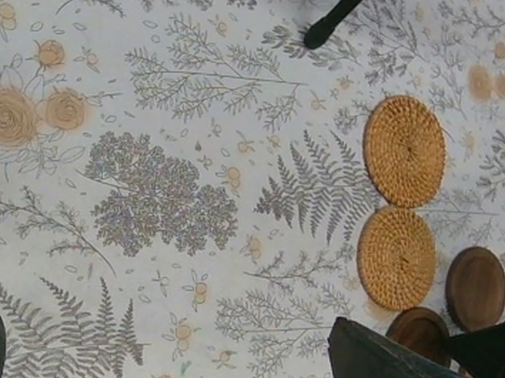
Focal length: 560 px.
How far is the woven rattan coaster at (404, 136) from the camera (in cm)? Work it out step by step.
True size ≈ 10.6 cm
Edge pixels: (404, 96), (404, 206)
Apparent size = 206 - 96 = 110 px
Distance = focal length · true size / apparent size = 560 · 10.6 / 110 = 54.0 cm
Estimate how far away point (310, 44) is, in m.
0.481
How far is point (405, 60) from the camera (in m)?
0.539
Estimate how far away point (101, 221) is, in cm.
40.0
